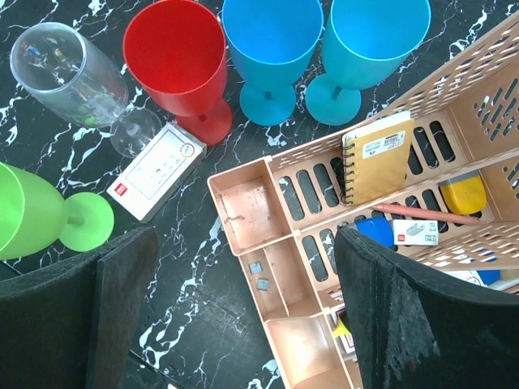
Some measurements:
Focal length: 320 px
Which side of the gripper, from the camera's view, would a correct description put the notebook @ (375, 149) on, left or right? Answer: right
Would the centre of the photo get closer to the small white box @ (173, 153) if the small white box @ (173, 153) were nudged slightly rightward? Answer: yes
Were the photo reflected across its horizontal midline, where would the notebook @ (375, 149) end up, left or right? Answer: right
